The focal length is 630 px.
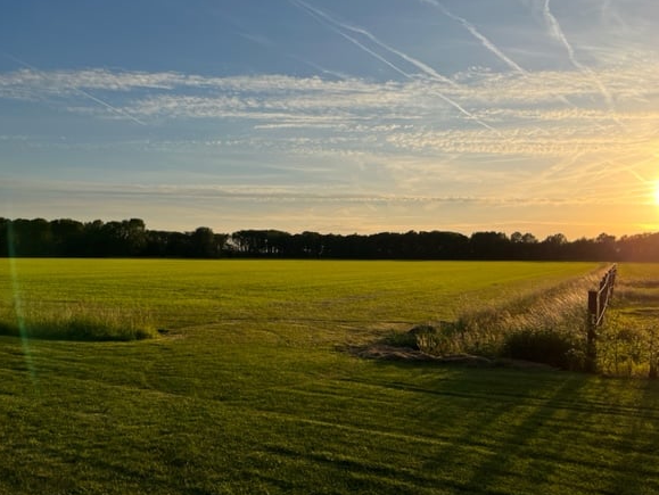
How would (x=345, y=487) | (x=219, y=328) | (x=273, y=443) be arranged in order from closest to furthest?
1. (x=345, y=487)
2. (x=273, y=443)
3. (x=219, y=328)

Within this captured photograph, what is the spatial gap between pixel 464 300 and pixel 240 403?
31065 mm

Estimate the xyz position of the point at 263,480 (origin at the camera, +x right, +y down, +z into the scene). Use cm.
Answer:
(-76, 268, 730)

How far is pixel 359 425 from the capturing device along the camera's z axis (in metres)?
9.45

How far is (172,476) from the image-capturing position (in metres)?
7.46

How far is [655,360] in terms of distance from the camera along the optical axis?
13.5 m

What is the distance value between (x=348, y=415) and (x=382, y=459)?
2.02 m

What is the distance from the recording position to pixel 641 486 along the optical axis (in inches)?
281

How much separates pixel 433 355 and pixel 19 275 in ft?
184

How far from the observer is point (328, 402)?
10.8 metres

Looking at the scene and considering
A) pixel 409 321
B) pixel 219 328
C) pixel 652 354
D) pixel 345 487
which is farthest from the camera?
pixel 409 321

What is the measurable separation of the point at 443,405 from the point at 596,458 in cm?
308

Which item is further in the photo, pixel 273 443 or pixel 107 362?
pixel 107 362

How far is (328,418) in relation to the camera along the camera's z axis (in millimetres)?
9791

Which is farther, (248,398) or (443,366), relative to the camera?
(443,366)

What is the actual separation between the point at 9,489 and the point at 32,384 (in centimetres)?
545

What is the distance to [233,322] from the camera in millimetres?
25432

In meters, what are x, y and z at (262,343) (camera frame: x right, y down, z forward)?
(-1.96, 2.80, 18.57)

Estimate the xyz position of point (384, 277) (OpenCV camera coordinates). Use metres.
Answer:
(6.20, 3.37, 71.61)

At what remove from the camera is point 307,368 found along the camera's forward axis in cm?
1420

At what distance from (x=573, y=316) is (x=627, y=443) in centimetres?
1519

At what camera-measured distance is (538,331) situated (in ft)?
53.4

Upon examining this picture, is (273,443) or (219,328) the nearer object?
(273,443)
